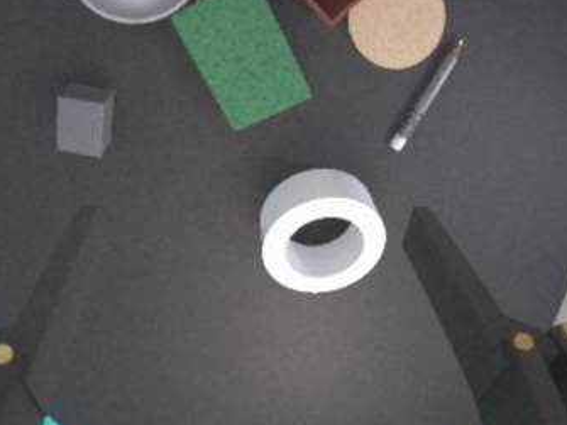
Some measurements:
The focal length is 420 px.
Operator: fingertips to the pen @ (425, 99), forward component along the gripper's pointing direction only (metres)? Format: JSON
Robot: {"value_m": 0.230}
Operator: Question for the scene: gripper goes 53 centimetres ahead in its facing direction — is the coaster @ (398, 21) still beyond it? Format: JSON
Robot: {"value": false}
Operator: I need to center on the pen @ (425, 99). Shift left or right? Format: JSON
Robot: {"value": "right"}
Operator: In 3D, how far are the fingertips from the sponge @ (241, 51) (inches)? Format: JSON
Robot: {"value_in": 8.5}
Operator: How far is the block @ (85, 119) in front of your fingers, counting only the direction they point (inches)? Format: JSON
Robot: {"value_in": 8.3}
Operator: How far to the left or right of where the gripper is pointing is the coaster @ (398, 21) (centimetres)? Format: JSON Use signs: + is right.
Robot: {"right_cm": 13.2}
